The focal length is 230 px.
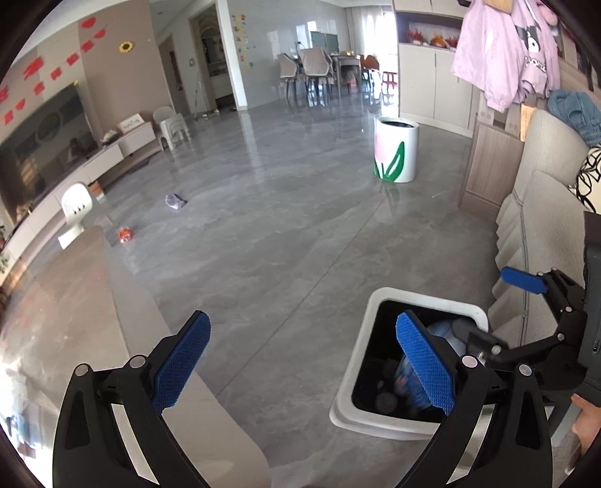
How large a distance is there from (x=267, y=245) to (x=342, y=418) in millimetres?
695

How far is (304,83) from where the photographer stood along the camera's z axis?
3047 mm

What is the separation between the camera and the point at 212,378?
0.521m

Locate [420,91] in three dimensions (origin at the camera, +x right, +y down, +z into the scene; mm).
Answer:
(1112, -1492, 1554)

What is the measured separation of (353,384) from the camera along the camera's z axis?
0.247 metres

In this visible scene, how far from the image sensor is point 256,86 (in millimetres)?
2952

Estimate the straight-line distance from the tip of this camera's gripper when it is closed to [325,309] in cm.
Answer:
52.8

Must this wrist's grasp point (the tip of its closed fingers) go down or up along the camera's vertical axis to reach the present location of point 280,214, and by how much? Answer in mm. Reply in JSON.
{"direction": "up", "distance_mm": 192}

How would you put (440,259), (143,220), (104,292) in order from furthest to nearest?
1. (143,220)
2. (440,259)
3. (104,292)

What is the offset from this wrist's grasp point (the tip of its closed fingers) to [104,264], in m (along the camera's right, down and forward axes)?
(-0.325, -0.013, 0.147)

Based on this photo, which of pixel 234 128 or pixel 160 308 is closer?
pixel 160 308

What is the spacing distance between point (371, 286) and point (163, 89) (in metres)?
3.142

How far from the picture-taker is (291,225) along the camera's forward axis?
0.916m

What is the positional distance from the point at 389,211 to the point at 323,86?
10.288 feet

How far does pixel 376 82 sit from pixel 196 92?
3639mm

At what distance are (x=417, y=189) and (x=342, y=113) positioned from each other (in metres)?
1.718

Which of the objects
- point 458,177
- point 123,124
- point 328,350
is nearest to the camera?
point 328,350

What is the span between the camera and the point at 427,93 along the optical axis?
5.003 feet

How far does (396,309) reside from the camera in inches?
13.14

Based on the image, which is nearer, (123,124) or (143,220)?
(143,220)

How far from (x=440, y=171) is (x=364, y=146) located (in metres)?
0.559

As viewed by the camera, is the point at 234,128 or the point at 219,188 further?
the point at 234,128

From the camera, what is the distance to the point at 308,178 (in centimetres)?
117.9

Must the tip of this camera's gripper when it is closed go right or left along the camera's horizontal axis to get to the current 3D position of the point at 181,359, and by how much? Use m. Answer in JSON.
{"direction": "left", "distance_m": 0.046}

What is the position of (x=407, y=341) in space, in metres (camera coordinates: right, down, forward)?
(0.050, 0.042, 0.094)

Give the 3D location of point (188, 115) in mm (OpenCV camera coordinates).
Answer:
(-2305, -2771, 3682)

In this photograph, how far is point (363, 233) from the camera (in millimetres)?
831
